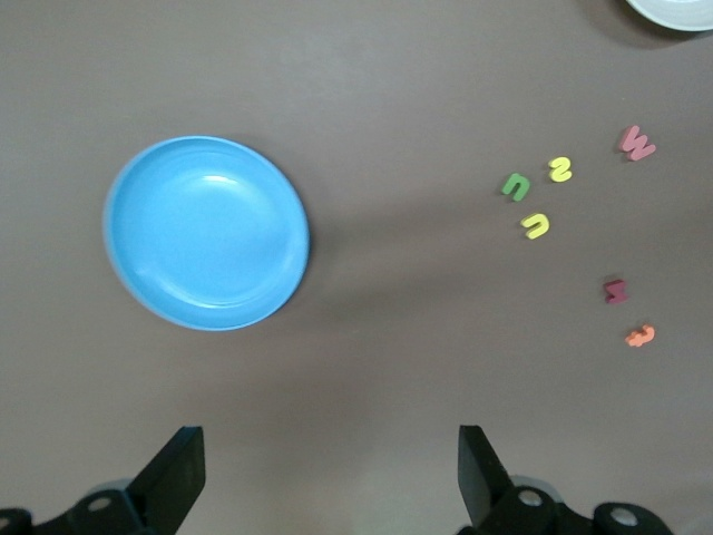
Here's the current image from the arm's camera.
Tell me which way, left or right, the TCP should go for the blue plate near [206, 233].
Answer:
left
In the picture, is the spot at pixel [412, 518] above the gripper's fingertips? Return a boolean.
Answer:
false
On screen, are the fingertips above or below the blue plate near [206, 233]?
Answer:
below
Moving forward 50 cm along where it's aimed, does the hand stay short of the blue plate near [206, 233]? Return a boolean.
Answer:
false
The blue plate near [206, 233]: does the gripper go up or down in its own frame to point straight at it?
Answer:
up
